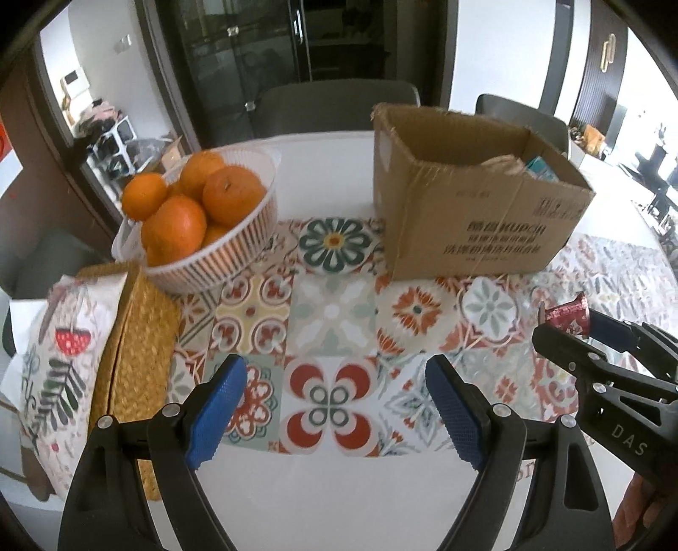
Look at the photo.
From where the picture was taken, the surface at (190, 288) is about 28.6cm away.
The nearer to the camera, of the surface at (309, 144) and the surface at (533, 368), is the surface at (533, 368).
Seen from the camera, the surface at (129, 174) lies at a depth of 112.1cm.
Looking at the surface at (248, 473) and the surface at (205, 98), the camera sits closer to the surface at (248, 473).
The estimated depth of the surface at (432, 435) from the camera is 20.5cm.
